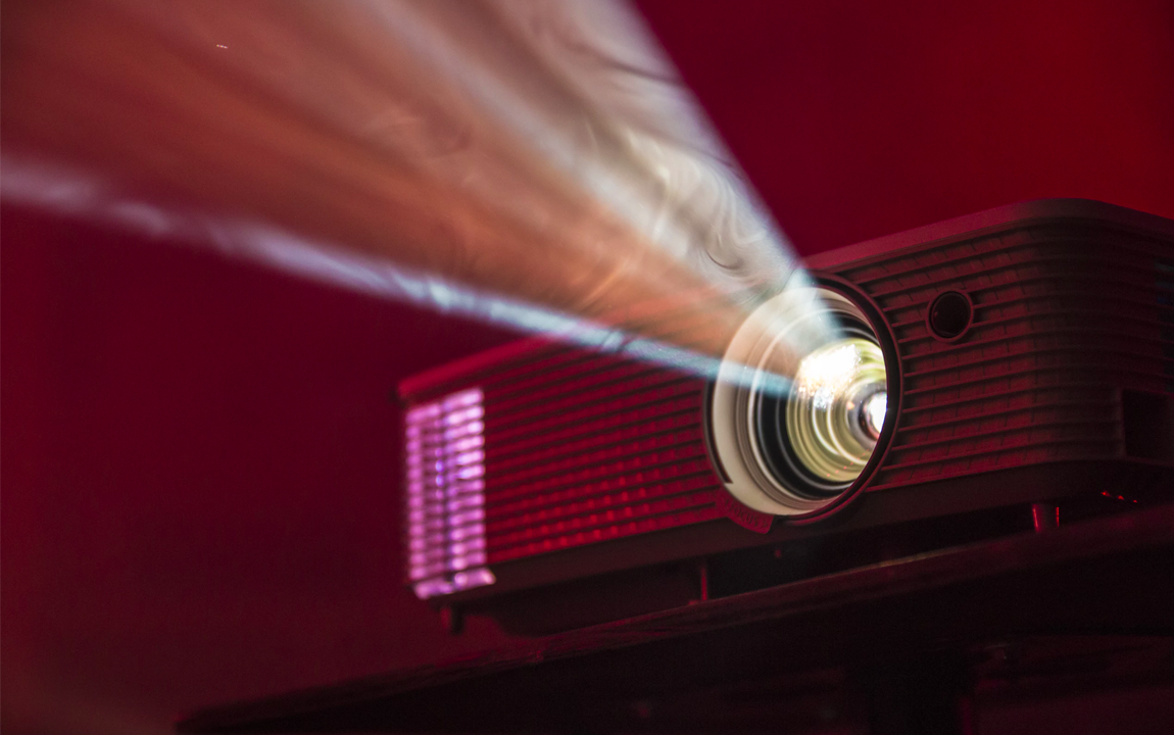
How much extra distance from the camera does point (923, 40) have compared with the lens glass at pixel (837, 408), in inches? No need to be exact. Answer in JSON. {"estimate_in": 7}
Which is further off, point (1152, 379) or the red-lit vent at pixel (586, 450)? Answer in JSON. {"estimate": "red-lit vent at pixel (586, 450)"}
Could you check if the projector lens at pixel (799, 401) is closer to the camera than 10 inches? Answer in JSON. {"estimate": false}
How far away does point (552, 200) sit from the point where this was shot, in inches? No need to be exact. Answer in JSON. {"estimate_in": 35}
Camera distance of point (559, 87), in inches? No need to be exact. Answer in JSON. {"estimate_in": 34}
